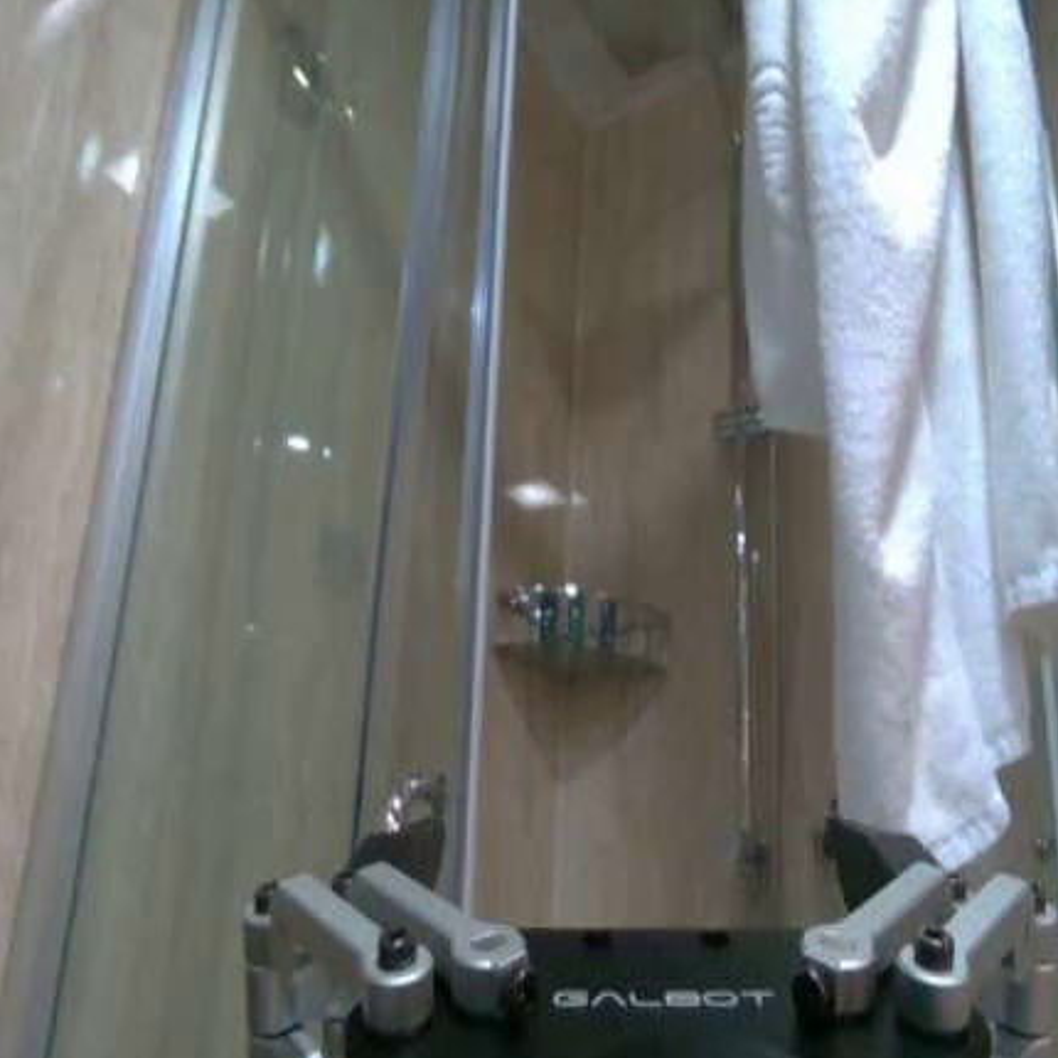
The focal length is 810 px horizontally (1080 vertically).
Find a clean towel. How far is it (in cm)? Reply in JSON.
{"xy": [896, 232], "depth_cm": 52.6}
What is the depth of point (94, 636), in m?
0.78
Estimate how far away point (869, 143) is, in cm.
53.9
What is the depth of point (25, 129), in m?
0.79
